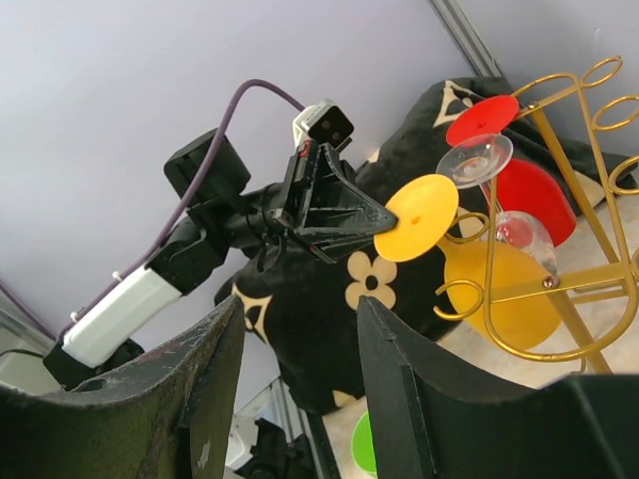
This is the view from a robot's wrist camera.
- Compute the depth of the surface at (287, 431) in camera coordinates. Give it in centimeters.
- I'd say 82.1 cm.
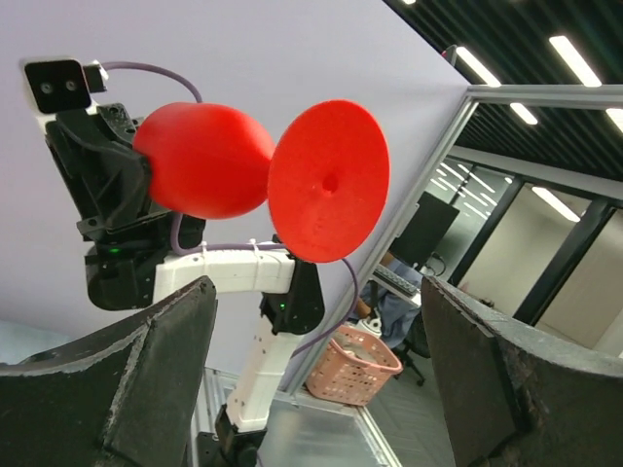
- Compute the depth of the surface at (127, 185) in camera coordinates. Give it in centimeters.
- I'd say 26.8 cm.
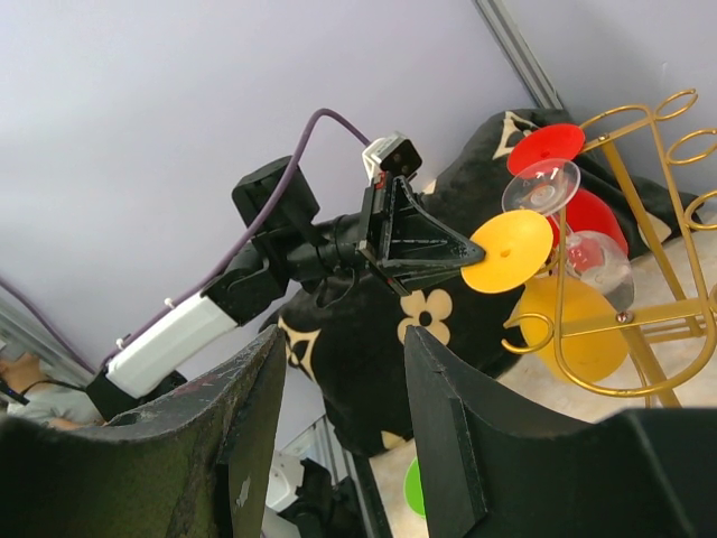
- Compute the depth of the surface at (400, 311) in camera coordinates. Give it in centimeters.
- I'd say 70.8 cm.
